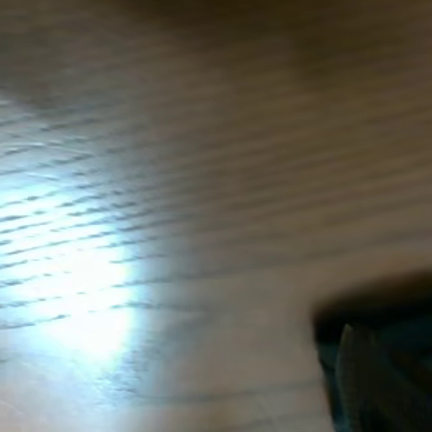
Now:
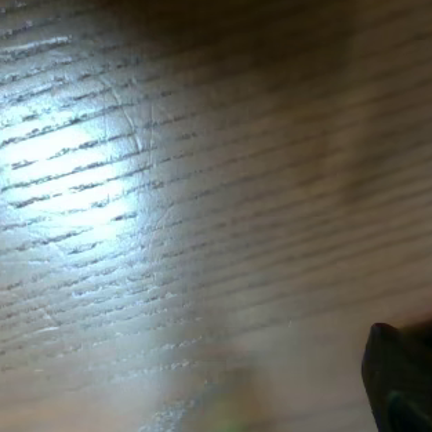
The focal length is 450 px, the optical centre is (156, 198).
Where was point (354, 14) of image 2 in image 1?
[267, 23]
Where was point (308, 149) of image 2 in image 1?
[244, 113]
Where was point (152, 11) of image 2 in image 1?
[147, 6]
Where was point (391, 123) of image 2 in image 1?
[299, 101]
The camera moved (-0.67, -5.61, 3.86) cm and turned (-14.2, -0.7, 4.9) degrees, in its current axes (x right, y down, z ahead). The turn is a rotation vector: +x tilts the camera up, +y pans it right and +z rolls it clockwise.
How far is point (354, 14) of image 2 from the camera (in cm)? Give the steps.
In image 1: (267, 23)
Lens distortion: small
With the camera's turn undone = (267, 23) rotated by (14.2, 0.7, -4.9) degrees = (267, -134)
Shift in y = -134 - 14 = -148 px
Pixels from centre = -134 - 198 = -332 px
Depth = (focal length × move down - pixels from centre × move ahead) / shift = (450 × (-5.61) - (-332) × 3.86) / (-148) = (-2524.5 - (-1281.52)) / (-148) = -1242.98 / (-148) = 8.4 cm
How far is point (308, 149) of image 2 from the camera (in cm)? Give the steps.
In image 1: (244, 113)
Lens distortion: small
With the camera's turn undone = (244, 113) rotated by (14.2, 0.7, -4.9) degrees = (244, -20)
Shift in y = -20 - 149 = -169 px
Pixels from centre = -20 - 198 = -218 px
Depth = (focal length × move down - pixels from centre × move ahead) / shift = (450 × (-5.61) - (-218) × 3.86) / (-169) = (-2524.5 - (-841.48)) / (-169) = -1683.02 / (-169) = 10.0 cm
